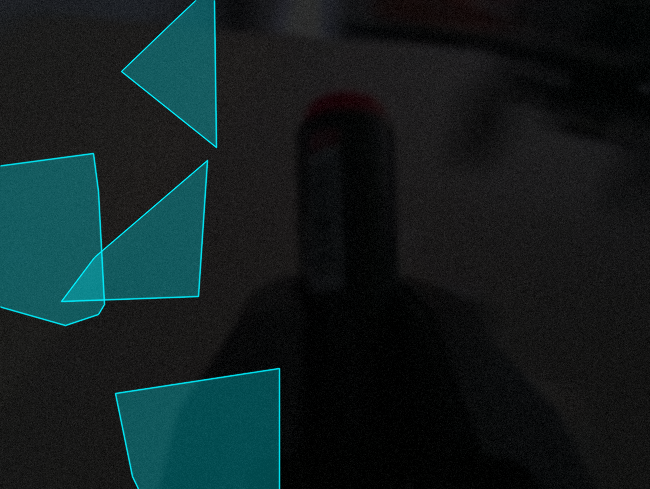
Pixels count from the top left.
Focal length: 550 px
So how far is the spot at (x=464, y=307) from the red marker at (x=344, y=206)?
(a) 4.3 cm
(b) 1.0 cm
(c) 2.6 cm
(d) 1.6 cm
(c)
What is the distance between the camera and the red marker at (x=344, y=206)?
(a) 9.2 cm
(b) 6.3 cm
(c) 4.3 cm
(a)
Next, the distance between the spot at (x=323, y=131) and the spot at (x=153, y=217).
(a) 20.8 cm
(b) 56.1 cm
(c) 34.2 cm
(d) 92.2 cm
(c)
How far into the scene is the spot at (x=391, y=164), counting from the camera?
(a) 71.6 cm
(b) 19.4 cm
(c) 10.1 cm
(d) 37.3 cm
(c)
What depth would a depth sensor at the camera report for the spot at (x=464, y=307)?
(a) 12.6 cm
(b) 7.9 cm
(b)
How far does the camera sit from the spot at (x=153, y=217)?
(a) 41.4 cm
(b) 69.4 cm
(a)
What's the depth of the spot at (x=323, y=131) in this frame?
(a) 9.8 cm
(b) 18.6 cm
(a)
